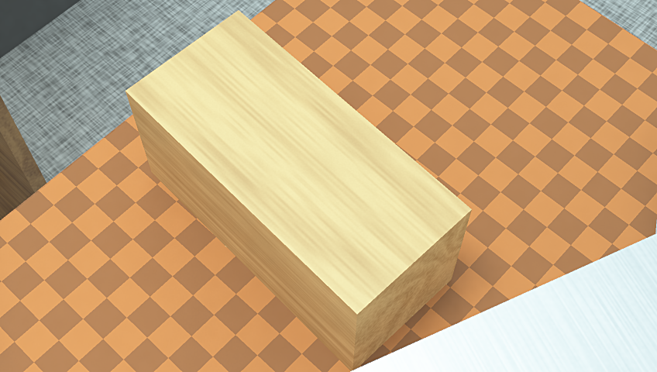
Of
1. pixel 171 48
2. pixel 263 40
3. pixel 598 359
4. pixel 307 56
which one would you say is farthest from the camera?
pixel 171 48

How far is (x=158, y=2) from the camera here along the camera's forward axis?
1685 mm

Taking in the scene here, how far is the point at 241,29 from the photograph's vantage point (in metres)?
0.374

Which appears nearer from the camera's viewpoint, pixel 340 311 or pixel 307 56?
pixel 340 311

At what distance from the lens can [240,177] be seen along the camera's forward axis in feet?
1.117

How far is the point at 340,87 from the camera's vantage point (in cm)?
43.7

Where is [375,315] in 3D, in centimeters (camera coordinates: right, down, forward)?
(1.7, 4.6, 33.4)

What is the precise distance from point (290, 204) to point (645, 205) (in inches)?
6.62

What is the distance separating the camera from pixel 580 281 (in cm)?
16.9

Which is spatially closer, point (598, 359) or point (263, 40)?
point (598, 359)

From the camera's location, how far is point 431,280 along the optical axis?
36.4 cm

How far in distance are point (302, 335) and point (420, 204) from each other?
0.266ft

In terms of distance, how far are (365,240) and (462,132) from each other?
0.383 ft

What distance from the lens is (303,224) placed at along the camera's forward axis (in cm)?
33.1

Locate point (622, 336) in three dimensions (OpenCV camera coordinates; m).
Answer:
(0.052, 0.027, 0.164)

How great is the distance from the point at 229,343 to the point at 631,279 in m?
0.231

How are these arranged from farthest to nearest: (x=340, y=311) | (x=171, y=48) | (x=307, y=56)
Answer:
(x=171, y=48) → (x=307, y=56) → (x=340, y=311)

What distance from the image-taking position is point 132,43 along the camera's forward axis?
5.379 ft

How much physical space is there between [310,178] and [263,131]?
27mm

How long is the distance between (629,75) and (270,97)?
18.6 cm

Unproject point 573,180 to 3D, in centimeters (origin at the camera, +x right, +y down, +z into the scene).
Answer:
(10.9, -0.2, 41.3)

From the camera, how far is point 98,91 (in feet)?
5.210
